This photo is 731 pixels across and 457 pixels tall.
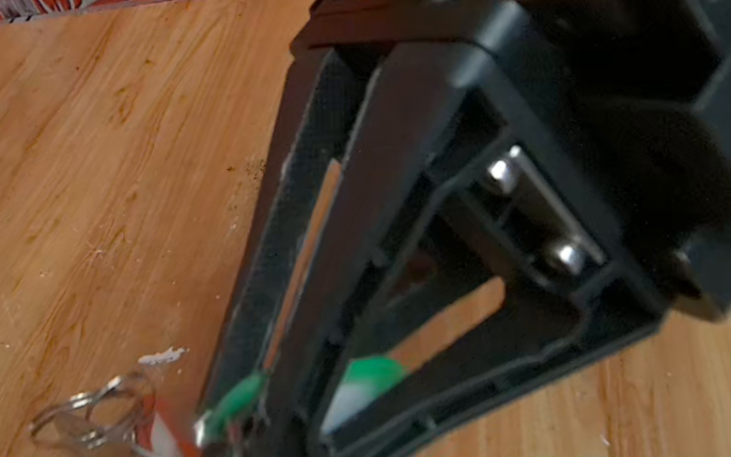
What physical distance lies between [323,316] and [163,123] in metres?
0.431

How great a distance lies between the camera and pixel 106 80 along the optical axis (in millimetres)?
566

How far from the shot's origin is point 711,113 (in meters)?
0.097

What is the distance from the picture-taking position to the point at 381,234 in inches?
4.41

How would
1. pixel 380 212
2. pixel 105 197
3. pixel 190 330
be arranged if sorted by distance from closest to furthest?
pixel 380 212 → pixel 190 330 → pixel 105 197

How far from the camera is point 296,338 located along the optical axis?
117 millimetres

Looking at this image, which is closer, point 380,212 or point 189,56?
point 380,212

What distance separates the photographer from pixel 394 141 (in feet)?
0.361

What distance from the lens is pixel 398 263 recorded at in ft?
0.385

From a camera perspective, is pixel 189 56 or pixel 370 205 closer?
pixel 370 205

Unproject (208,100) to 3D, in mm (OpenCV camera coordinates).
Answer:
(-132, -101, 510)

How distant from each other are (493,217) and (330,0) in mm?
66

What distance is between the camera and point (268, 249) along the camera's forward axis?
12.6cm

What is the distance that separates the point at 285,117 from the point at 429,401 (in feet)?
0.199

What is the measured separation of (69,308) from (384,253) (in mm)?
350

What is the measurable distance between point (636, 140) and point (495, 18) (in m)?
0.028

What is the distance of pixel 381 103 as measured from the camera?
11.5 cm

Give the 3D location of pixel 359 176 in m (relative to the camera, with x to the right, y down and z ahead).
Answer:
(-0.002, -0.009, 0.114)

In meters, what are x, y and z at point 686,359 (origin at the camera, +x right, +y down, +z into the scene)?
(0.134, 0.049, 0.325)

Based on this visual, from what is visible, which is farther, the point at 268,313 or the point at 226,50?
the point at 226,50

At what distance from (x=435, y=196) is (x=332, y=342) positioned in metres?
0.031

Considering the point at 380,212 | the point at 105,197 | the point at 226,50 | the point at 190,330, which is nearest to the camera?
the point at 380,212

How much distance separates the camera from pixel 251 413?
0.120m
